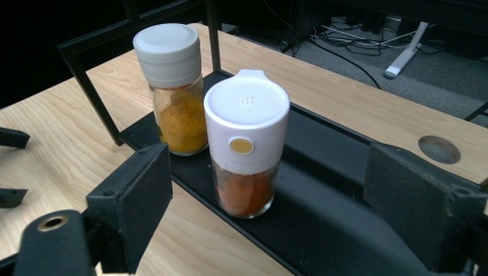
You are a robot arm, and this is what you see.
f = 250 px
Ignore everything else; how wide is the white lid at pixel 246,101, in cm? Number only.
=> 5
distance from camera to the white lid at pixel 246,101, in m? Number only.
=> 0.17
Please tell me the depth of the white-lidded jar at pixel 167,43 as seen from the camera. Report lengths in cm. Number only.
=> 21
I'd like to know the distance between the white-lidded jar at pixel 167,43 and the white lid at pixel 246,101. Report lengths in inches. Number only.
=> 4
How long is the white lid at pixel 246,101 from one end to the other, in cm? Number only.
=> 8
